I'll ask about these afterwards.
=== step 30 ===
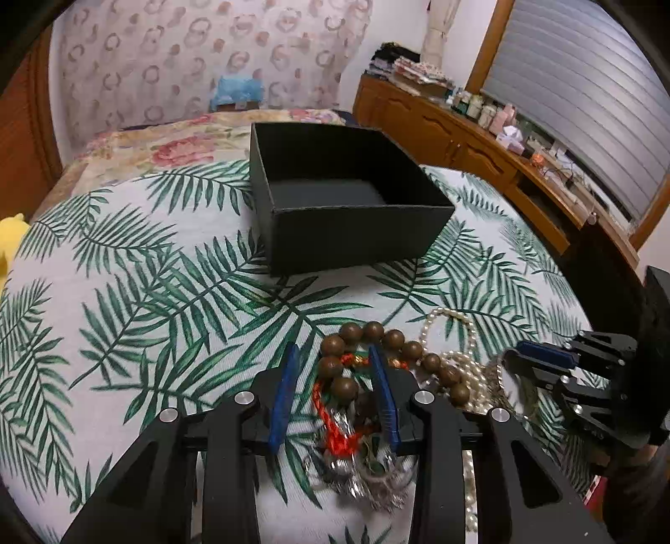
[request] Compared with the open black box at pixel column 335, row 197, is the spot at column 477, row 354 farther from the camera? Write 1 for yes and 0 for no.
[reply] 0
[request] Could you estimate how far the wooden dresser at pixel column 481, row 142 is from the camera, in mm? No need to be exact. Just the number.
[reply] 1010
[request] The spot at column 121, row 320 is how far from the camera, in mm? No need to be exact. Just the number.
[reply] 119
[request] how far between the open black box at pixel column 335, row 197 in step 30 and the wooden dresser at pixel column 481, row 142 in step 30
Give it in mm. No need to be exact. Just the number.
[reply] 1257
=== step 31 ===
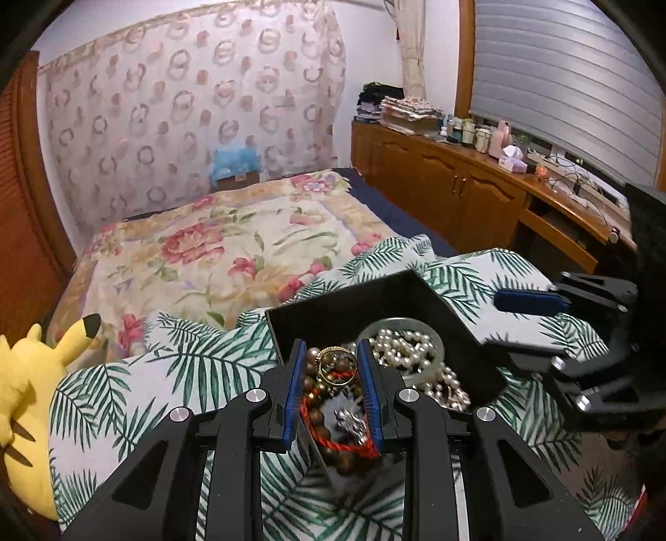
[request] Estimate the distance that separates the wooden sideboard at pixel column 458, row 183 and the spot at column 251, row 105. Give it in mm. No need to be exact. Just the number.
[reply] 1474
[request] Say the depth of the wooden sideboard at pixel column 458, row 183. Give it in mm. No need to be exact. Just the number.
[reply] 1201
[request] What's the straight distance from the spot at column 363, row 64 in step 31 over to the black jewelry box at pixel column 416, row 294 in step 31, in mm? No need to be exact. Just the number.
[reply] 2193
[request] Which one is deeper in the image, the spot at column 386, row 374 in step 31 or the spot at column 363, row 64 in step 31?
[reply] spot at column 363, row 64 in step 31
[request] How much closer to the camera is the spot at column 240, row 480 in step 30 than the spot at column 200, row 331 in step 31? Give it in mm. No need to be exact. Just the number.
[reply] 438
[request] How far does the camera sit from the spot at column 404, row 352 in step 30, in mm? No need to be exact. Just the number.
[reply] 144
